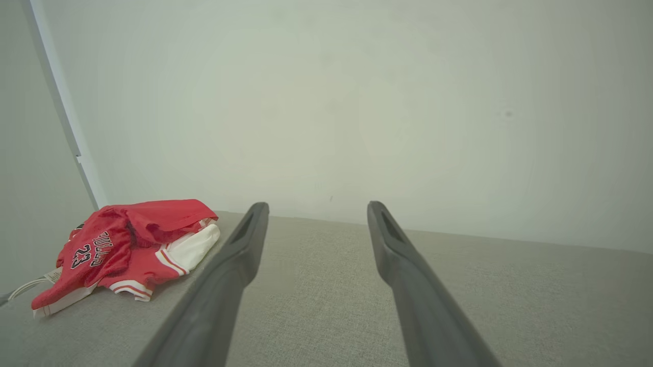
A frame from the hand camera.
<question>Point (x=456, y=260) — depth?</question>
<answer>Roughly 34.4 centimetres.</answer>
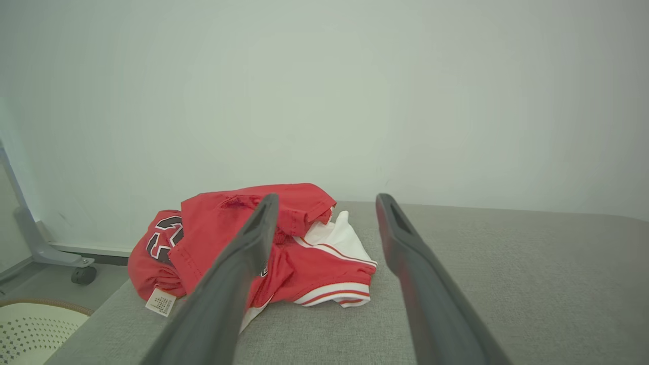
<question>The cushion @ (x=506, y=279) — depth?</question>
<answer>Roughly 31.0 centimetres.</answer>
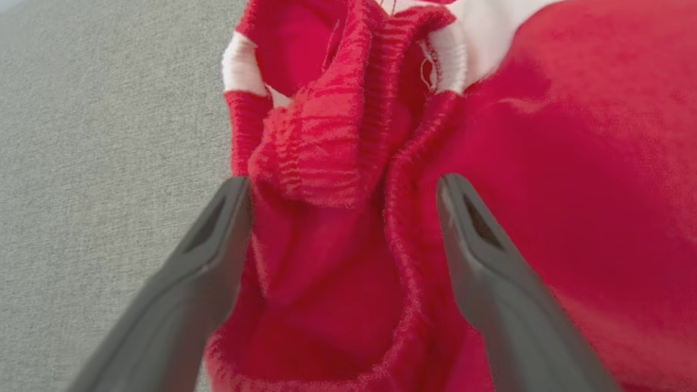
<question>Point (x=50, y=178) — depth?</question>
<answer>Roughly 22.7 centimetres.</answer>
